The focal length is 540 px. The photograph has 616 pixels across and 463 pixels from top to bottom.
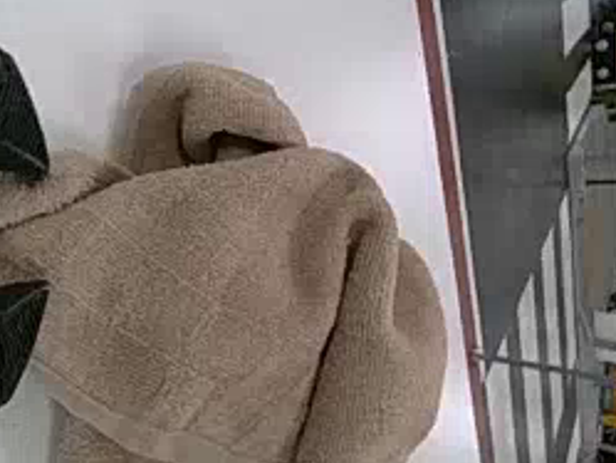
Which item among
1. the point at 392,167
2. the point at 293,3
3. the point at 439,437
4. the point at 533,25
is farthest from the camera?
the point at 533,25

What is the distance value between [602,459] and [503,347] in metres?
5.448

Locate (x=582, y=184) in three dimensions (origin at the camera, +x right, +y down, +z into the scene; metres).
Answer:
(2.971, -0.517, 6.319)

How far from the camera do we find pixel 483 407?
374.1cm

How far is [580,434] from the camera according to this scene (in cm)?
733.9

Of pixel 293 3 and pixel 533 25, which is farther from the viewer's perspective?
pixel 533 25

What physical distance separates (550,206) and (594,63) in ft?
11.436

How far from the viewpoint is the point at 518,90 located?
4440 millimetres

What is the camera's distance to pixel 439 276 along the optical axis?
0.593 m

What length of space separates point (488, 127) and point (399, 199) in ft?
11.470

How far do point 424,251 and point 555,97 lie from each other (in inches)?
229.54

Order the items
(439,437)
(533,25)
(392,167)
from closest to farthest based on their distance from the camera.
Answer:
(392,167)
(439,437)
(533,25)

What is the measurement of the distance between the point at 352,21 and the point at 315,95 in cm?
8.2

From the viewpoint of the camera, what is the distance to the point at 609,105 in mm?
7816

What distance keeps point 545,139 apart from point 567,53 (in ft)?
5.212

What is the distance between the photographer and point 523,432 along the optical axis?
15.686 feet

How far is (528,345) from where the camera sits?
15.819 ft

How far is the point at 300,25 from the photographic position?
374 mm

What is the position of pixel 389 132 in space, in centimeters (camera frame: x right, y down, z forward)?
(7.0, -8.8, 48.7)

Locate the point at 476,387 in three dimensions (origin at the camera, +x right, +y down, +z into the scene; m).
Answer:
(1.047, 0.990, 3.574)

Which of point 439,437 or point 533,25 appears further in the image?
point 533,25

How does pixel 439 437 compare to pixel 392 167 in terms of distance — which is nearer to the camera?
pixel 392 167

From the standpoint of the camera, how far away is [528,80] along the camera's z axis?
4.702m
